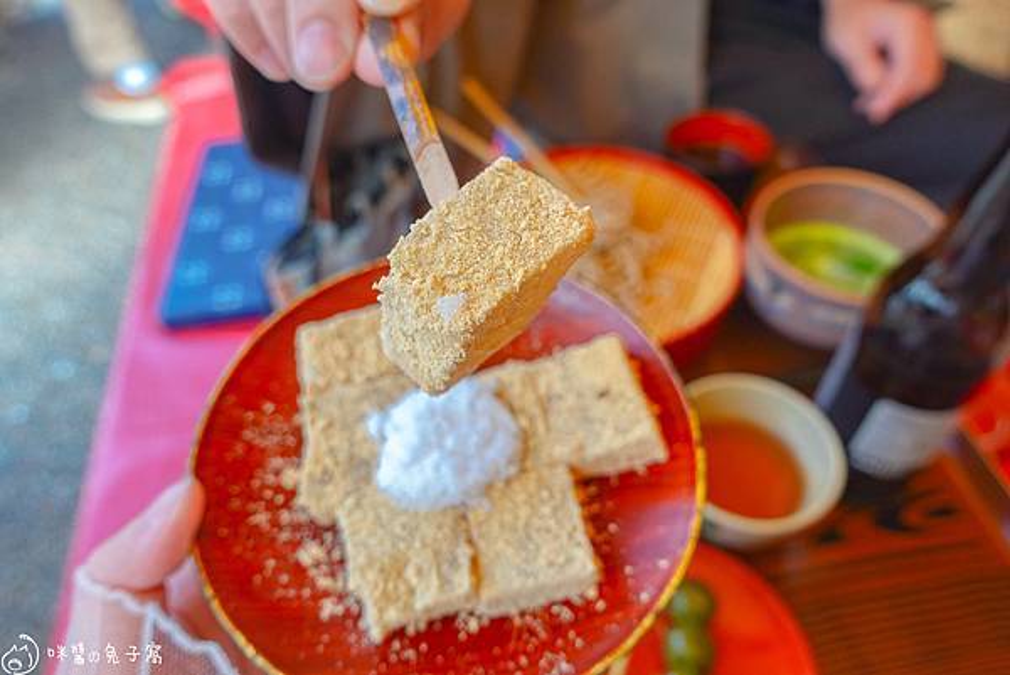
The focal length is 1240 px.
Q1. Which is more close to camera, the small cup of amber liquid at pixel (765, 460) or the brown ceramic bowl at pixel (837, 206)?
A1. The small cup of amber liquid.

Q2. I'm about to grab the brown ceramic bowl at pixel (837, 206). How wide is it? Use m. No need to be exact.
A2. Approx. 0.11 m.

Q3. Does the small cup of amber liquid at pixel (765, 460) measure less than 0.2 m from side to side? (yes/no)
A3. Yes.

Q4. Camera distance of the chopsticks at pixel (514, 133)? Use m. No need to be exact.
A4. Approx. 0.74 m.

